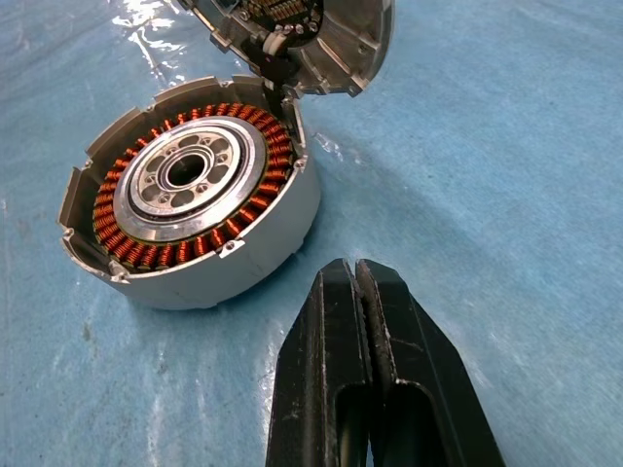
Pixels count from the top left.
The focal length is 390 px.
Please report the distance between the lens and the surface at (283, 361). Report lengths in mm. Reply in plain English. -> Relative to the camera, the surface at (283, 361) sits at a depth of 67 millimeters.
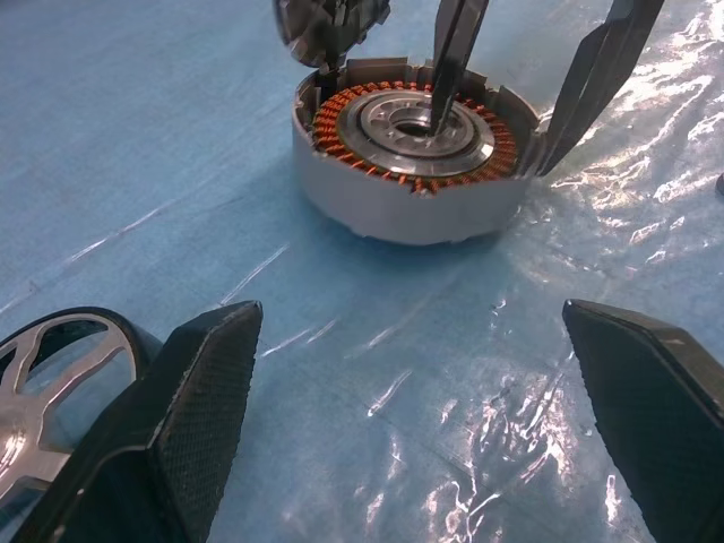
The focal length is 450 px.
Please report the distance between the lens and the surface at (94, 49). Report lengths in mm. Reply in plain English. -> Relative to the camera, the surface at (94, 49) sits at a depth of 290 millimeters.
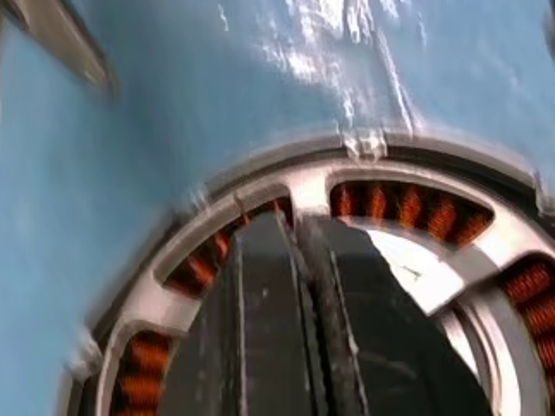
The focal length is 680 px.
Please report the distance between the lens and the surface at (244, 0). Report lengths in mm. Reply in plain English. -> Relative to the camera, the surface at (244, 0) sits at a depth of 198 millimeters.
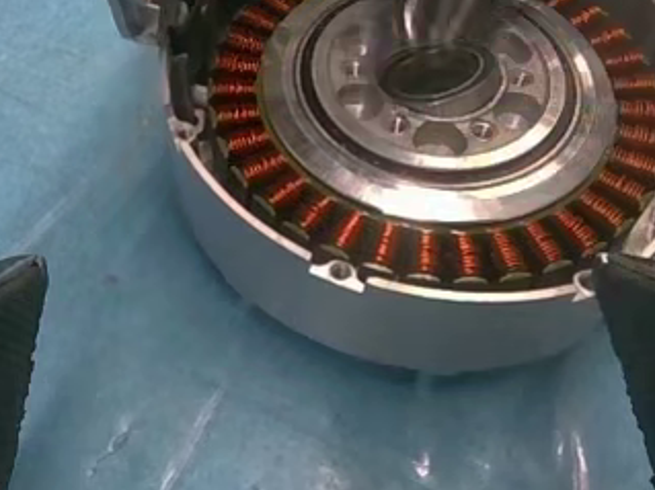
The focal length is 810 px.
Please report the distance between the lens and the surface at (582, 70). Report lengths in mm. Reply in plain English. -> Relative to the camera, the surface at (582, 70) sits at a depth of 140 millimeters.
